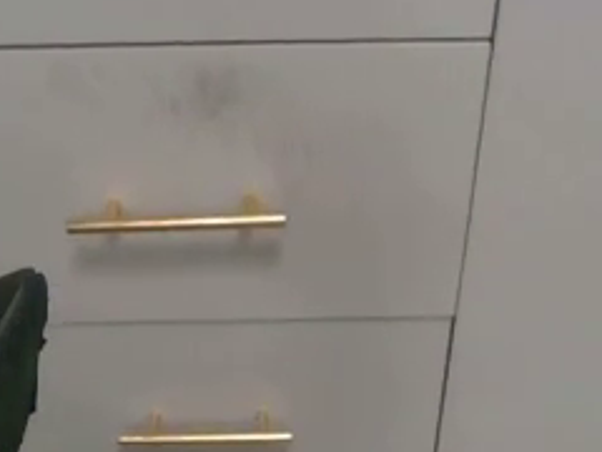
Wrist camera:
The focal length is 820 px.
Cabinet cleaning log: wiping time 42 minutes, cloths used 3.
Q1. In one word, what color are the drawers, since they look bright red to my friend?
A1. Gray

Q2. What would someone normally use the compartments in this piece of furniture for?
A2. Storing things

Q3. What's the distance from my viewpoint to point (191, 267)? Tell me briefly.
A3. The depth is 63.4 cm.

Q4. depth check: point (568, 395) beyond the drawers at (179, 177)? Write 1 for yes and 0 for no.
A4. 1

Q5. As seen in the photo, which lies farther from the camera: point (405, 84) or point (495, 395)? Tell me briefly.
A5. Point (495, 395).

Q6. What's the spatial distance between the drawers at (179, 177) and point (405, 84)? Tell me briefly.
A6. About 16.8 cm apart.

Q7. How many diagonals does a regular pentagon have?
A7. Five diagonals

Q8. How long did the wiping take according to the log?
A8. The wiping took 42 minutes.

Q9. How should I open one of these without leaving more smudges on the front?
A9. Pull gently by the handle

